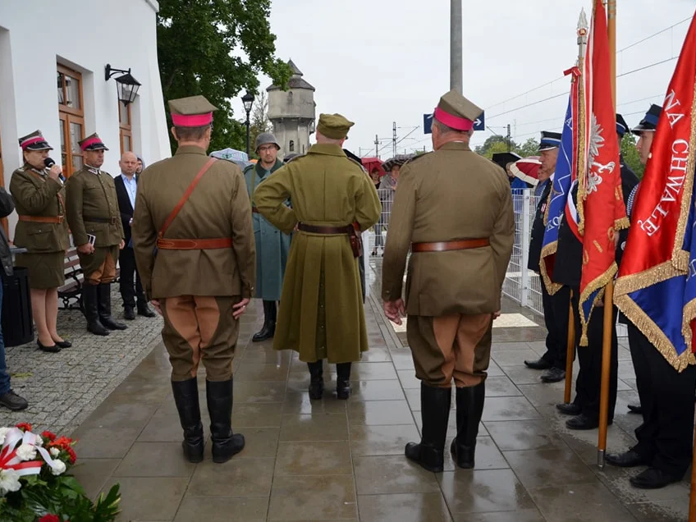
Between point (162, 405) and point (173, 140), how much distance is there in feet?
60.1

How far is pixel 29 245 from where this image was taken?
237 inches

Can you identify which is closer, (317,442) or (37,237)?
(317,442)

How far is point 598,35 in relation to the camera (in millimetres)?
3643

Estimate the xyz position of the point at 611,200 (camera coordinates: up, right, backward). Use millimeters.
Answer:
(347, 1516, -3613)

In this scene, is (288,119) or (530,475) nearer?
(530,475)

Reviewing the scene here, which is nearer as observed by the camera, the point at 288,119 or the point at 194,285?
the point at 194,285

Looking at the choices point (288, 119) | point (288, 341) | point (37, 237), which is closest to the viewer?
point (288, 341)

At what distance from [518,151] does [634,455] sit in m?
74.1

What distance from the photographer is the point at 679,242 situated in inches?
122

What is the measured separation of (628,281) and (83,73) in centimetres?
928

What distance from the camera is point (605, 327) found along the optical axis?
3.57 m

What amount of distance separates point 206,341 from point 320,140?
1.74 meters

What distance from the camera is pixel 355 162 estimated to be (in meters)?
4.72

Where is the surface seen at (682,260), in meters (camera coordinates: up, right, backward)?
(0.00, 1.65, -3.11)

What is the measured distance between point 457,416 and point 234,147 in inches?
896

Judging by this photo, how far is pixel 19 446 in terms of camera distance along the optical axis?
279 centimetres

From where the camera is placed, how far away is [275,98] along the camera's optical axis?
200 ft

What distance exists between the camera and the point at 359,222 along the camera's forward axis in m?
4.70

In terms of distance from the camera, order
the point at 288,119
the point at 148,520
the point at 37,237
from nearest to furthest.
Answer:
the point at 148,520, the point at 37,237, the point at 288,119

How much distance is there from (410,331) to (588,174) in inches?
55.1

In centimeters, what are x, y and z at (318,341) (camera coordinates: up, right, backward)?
(-62, -22, -482)

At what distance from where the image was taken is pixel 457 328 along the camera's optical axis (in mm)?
3588
